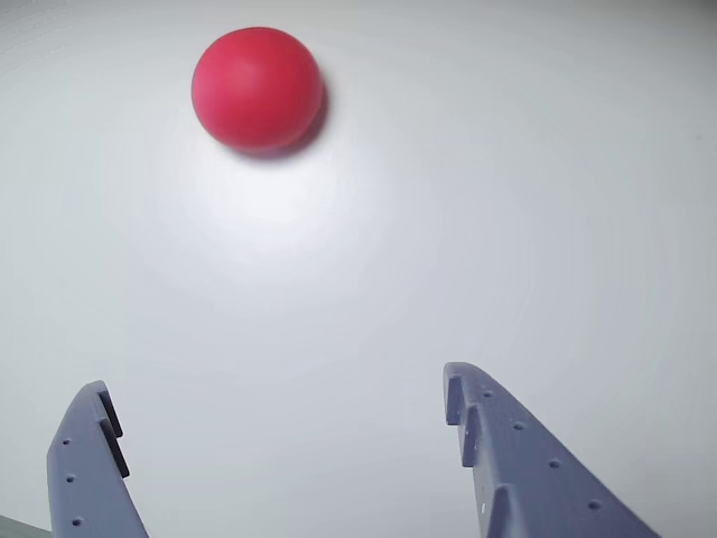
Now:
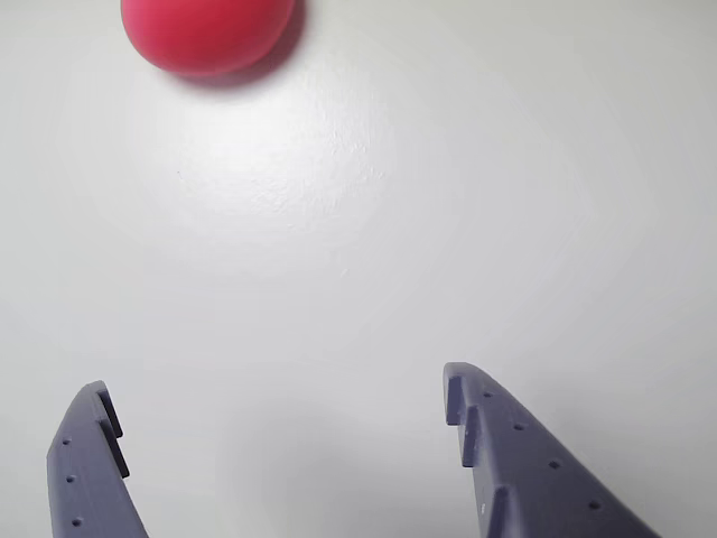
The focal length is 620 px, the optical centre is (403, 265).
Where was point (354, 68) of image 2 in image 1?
[366, 145]
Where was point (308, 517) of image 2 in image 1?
[328, 487]
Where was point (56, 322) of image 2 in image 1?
[128, 334]
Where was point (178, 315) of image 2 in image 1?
[232, 329]
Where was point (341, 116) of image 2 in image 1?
[356, 181]
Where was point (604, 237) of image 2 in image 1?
[555, 271]
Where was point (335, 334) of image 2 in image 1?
[352, 344]
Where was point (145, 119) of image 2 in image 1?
[204, 179]
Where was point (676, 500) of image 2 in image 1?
[623, 480]
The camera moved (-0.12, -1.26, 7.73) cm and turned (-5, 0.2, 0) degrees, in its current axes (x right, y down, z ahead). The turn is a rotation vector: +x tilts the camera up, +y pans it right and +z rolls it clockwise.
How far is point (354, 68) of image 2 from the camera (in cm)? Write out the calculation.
Same point in image 1: (366, 145)
Lens distortion: too large to triangulate
Estimated depth ≈ 21.9 cm
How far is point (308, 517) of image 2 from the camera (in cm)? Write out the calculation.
Same point in image 1: (328, 487)
Lens distortion: too large to triangulate
Estimated depth ≈ 21.8 cm
